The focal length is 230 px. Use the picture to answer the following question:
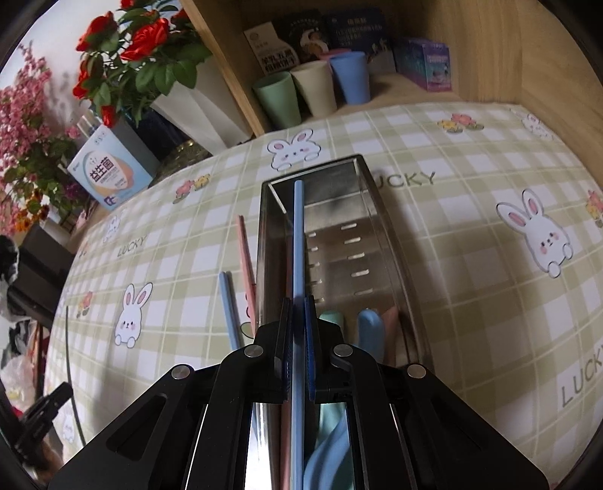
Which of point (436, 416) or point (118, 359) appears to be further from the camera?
point (118, 359)

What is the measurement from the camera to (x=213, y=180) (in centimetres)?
33.6

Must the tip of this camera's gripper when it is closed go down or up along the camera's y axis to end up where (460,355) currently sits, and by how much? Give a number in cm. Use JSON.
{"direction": "down", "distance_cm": 3.3}

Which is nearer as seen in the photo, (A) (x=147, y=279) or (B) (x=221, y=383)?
(B) (x=221, y=383)

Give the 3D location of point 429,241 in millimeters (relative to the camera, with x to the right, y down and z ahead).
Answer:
(107, -7, 168)

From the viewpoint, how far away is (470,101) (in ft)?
0.935

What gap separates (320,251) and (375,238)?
0.048 metres

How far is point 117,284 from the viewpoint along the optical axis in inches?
11.48

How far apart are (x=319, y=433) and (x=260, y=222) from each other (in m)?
0.157

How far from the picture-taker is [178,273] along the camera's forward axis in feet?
0.809

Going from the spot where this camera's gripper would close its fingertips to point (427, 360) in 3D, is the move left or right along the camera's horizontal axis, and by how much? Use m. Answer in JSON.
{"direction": "right", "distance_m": 0.065}

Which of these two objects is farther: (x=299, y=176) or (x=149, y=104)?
(x=149, y=104)

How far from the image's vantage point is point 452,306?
0.135m

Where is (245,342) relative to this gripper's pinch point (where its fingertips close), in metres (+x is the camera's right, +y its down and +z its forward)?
(-0.043, 0.038, 0.045)

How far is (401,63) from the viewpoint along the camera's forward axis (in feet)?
1.304

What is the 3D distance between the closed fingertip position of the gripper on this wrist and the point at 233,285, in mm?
101

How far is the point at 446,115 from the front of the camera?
0.256 metres

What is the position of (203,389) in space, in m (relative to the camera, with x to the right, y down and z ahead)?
(-0.033, 0.049, 0.066)

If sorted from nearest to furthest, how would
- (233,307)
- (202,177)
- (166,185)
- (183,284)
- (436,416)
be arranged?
(436,416), (233,307), (183,284), (202,177), (166,185)

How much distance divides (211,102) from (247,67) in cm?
10.3

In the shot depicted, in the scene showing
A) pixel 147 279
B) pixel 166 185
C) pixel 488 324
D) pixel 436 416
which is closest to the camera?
pixel 436 416

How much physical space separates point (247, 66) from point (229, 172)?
0.220 m

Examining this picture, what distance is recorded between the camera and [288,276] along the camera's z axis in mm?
184

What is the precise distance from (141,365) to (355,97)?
0.538 metres

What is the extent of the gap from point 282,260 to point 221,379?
12.9 cm

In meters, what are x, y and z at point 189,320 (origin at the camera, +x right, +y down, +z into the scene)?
(-0.106, 0.068, 0.204)

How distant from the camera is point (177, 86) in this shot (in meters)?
0.265
